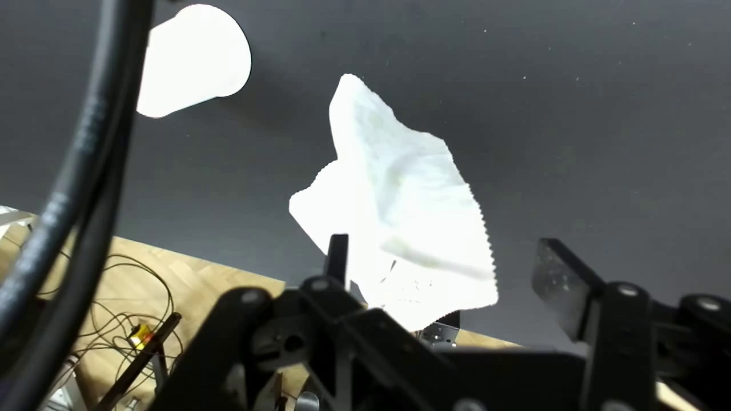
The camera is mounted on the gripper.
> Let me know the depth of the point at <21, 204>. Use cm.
That's 61.4 cm.
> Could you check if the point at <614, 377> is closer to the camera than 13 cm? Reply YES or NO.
YES
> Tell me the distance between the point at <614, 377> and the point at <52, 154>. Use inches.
It's about 26.3 in.
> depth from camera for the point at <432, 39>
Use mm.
Roughly 384 mm.
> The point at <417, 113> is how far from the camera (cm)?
About 42.4 cm from the camera.
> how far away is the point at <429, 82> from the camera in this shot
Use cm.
Depth: 40.5 cm.
